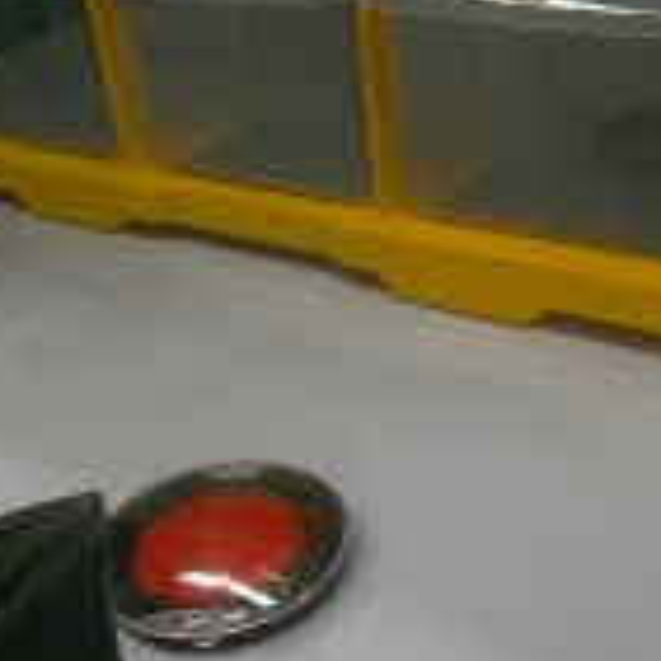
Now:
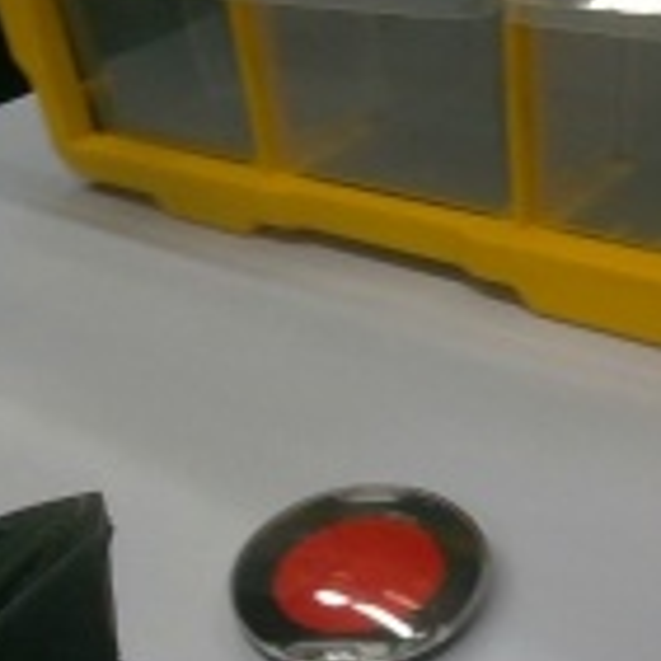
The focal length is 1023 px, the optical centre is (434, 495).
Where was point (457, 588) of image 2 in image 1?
[316, 556]
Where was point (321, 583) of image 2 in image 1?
[182, 556]
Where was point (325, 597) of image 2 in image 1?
[186, 570]
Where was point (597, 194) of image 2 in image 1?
[455, 180]
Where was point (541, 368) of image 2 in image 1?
[406, 350]
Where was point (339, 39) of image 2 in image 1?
[198, 32]
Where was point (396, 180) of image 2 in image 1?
[261, 173]
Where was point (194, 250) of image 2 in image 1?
[60, 248]
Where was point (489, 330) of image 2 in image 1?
[356, 316]
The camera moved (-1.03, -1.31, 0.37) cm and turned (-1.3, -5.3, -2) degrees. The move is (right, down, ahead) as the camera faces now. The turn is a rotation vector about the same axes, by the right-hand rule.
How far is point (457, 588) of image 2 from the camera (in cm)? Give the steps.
Same point in image 1: (316, 556)
Lens distortion: small
With the camera's turn undone = (316, 556) rotated by (1.3, 5.3, 2) degrees = (410, 530)
Parallax in y = 530 - 588 = -58 px
Pixels from centre = 530 - 495 = 35 px
Depth = (focal length · move down - pixels from centre · move ahead) / parallax = (1023 · (-1.31) - 35 · 0.37) / (-58) = (-1340.13 - 12.95) / (-58) = -1353.08 / (-58) = 23.3 cm
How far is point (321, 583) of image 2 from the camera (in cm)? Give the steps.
Same point in image 1: (182, 556)
Lens distortion: small
With the camera's turn undone = (182, 556) rotated by (1.3, 5.3, 2) degrees = (279, 525)
Parallax in y = 525 - 583 = -58 px
Pixels from centre = 525 - 495 = 30 px
Depth = (focal length · move down - pixels from centre · move ahead) / parallax = (1023 · (-1.31) - 30 · 0.37) / (-58) = (-1340.13 - 11.1) / (-58) = -1351.23 / (-58) = 23.3 cm
